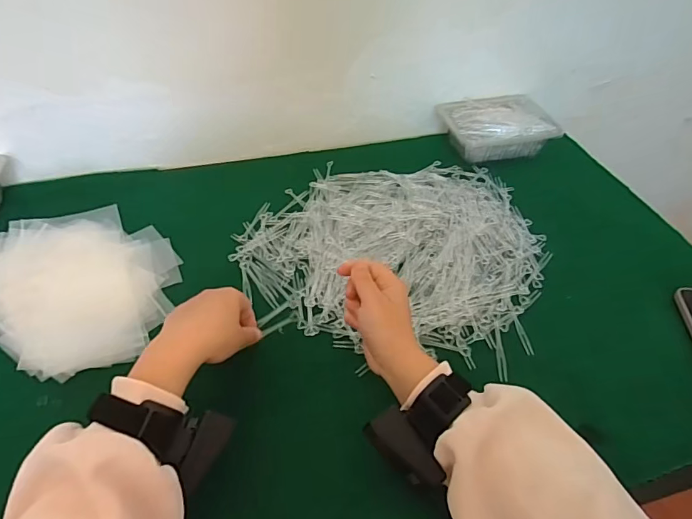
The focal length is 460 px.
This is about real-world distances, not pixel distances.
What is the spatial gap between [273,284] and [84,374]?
0.703ft

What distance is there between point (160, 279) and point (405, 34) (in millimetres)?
535

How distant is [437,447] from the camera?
37.0cm

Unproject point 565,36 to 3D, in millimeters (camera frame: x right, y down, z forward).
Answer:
(369, -374, 742)

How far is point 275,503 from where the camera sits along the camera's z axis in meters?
0.479

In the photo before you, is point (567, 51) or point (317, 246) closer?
point (317, 246)

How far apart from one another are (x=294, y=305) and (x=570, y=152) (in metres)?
0.531

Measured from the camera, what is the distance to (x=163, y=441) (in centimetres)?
37.8

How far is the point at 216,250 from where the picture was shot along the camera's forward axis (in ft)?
2.010

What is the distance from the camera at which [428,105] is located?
771mm

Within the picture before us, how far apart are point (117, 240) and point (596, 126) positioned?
872mm

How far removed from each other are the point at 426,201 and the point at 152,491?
0.478m

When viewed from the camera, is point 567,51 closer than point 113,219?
No

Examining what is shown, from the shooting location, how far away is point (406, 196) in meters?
0.666

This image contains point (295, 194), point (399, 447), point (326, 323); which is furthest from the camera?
point (295, 194)

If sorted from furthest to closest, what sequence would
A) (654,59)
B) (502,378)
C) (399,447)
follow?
(654,59) → (502,378) → (399,447)

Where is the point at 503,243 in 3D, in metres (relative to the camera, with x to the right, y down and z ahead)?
(0.211, -0.022, 0.602)

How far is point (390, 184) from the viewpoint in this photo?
690 mm

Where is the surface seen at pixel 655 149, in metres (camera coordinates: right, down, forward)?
(0.677, -0.240, 0.957)

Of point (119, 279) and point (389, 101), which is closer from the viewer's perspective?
point (119, 279)

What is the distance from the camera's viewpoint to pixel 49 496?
0.317 meters

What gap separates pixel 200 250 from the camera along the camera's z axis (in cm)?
61.1

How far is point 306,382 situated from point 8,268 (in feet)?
1.163
